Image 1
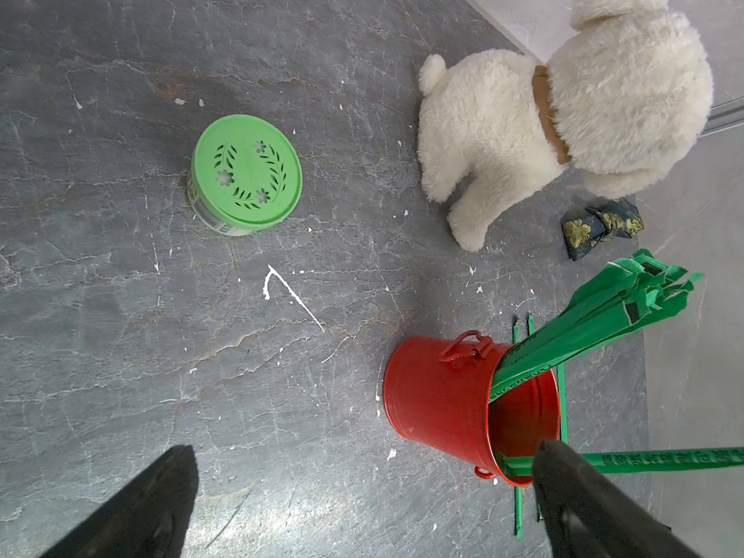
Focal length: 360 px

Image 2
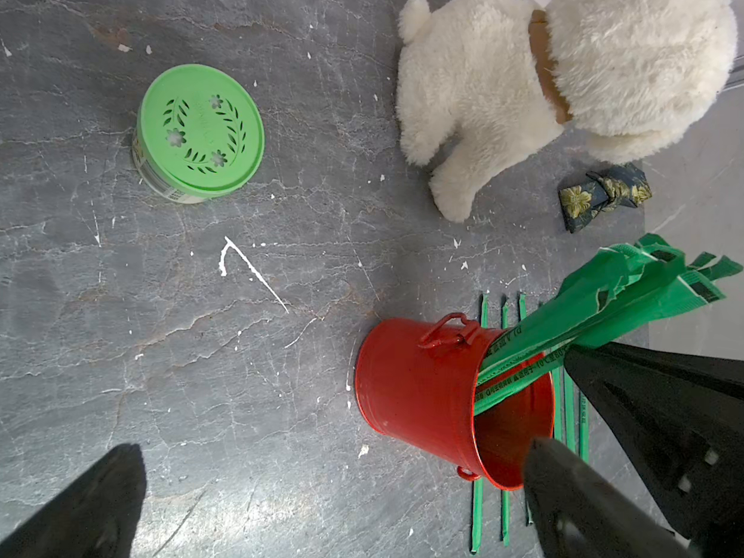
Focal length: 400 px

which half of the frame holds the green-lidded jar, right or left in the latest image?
Left

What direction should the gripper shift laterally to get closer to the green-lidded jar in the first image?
Left

